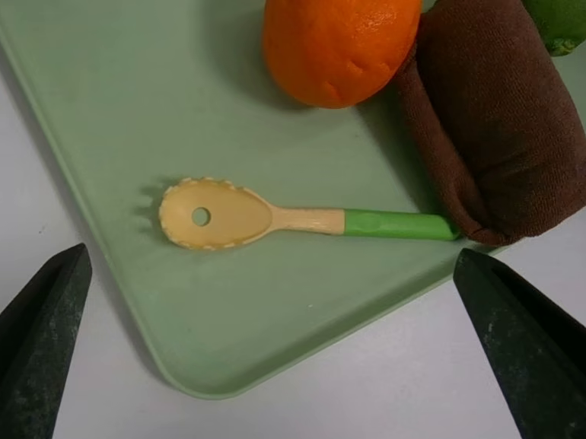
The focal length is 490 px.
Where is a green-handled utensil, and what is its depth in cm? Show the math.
Position in the image: (214, 215)
Edge pixels: (159, 214), (426, 214)
Span in pixels = 426 - 159 = 267 px
Actual span ≈ 15.0 cm
Distance from the camera = focal length * actual span / span in pixels = 490 * 15.0 / 267 = 27.5 cm
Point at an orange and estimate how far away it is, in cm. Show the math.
Position in the image: (336, 40)
Edge pixels: (264, 54), (408, 54)
Span in pixels = 408 - 264 = 144 px
Actual span ≈ 6.6 cm
Distance from the camera = focal length * actual span / span in pixels = 490 * 6.6 / 144 = 22.5 cm
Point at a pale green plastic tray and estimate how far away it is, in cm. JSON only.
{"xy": [160, 105], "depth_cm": 25.6}
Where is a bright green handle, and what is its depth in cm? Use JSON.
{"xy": [367, 223], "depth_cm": 26.7}
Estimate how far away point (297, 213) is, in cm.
25.9
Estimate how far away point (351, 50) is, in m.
0.210
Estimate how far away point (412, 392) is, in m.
0.290
